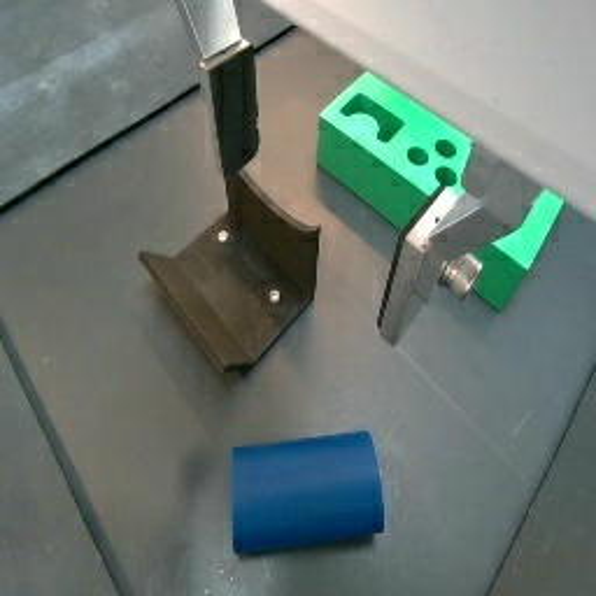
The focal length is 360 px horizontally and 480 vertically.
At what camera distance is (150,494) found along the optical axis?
0.883 ft

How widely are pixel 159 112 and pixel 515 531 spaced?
0.496 meters

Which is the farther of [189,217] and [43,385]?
[189,217]

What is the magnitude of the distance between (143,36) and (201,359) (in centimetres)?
33.2

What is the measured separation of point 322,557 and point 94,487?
0.569ft

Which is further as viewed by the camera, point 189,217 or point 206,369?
point 189,217

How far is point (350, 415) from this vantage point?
297 millimetres

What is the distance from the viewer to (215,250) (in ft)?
1.182

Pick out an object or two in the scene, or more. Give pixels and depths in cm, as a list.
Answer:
- board (394, 145): 36.6 cm
- fixture (243, 280): 34.4 cm

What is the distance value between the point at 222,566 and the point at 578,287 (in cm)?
37.6

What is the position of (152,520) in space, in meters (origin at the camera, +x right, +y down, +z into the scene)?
(-0.101, 0.121, 0.262)

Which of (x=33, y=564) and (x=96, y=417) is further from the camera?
(x=96, y=417)

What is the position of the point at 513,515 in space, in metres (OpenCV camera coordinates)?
(0.163, 0.120, 0.265)

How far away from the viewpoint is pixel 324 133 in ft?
1.296

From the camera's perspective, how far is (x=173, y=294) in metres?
0.303

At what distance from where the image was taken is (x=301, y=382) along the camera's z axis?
1.011ft

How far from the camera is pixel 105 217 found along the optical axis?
0.387m

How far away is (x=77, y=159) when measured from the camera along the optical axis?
42.0 cm
